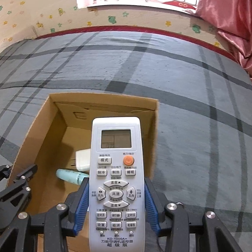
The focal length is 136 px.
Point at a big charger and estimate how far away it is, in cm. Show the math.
Location: (83, 162)
Opposite edges: (82, 171), (83, 149)
Size in pixels = √((83 − 82)² + (171 − 149)²) = 22 px
Real size ≈ 4.5 cm
Depth = focal length × real size / size in pixels = 136 × 4.5 / 22 = 27.8 cm
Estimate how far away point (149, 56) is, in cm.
46.3
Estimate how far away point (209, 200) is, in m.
0.224
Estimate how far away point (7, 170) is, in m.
0.170
